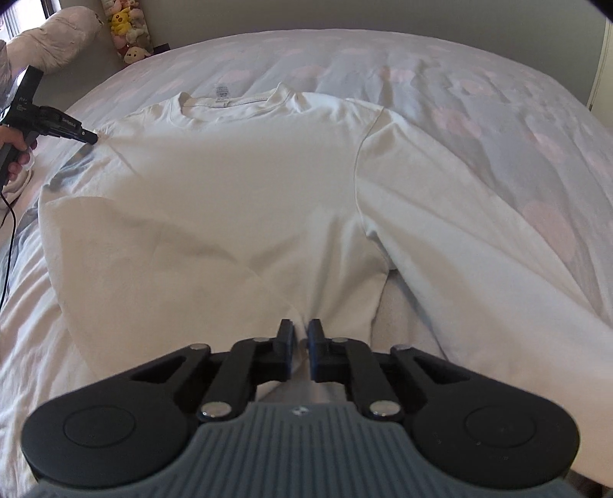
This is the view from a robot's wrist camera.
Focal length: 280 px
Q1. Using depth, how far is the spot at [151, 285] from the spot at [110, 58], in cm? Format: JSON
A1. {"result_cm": 219}

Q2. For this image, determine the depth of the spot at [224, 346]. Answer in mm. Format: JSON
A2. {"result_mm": 149}

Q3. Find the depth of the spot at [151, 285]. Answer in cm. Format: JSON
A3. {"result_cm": 17}

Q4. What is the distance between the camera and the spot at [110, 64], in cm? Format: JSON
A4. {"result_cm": 132}

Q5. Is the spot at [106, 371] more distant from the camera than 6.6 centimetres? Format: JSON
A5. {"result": true}

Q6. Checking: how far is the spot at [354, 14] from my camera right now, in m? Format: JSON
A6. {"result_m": 1.12}

